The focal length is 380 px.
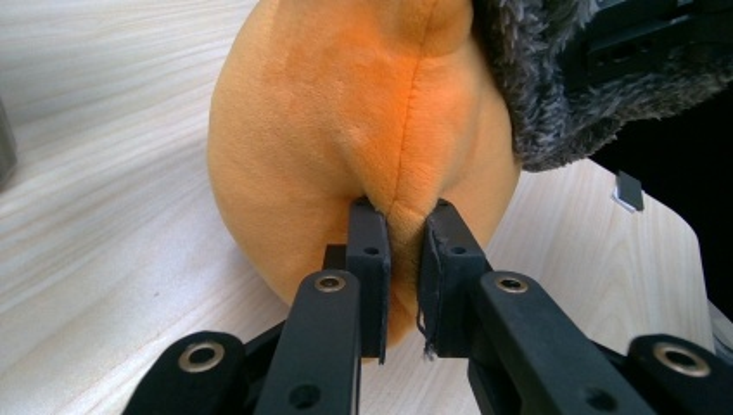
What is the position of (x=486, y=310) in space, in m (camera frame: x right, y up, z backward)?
(0.021, -0.018, -0.067)

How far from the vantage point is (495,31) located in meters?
0.099

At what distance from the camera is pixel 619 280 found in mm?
238

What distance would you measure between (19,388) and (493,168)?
0.156 meters

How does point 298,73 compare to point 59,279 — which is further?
point 59,279

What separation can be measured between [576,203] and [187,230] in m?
0.266

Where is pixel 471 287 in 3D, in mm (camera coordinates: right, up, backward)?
(21, -16, -75)

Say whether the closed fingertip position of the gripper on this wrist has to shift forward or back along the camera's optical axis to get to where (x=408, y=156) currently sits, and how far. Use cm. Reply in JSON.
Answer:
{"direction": "back", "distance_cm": 3.0}

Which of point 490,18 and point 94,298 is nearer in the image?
point 490,18

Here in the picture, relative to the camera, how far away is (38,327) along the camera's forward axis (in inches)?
4.93

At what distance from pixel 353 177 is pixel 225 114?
0.125 ft

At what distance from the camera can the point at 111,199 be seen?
164 millimetres

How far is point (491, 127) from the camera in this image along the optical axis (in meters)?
0.113

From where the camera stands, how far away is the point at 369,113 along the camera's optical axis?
0.096 metres

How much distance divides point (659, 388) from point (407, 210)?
0.177 feet

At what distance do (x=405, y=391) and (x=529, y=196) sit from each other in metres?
0.177

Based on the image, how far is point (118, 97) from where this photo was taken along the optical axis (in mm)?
206

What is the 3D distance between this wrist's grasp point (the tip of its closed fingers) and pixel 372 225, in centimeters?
2.9

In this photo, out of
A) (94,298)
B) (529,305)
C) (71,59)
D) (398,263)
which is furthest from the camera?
(71,59)

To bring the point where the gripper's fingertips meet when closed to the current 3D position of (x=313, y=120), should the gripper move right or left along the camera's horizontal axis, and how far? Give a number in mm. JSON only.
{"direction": "left", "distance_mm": 24}

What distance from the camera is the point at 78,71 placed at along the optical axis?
0.209 meters

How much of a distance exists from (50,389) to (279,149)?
10.7 cm

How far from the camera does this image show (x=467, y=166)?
0.318ft

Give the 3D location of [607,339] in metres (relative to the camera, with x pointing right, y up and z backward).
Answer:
(0.131, -0.072, -0.202)

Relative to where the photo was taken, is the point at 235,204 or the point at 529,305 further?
the point at 235,204

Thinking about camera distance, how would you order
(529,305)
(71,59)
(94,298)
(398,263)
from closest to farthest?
(529,305)
(398,263)
(94,298)
(71,59)

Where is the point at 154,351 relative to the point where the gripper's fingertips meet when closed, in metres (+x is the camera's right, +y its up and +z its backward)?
(-0.084, -0.043, -0.018)
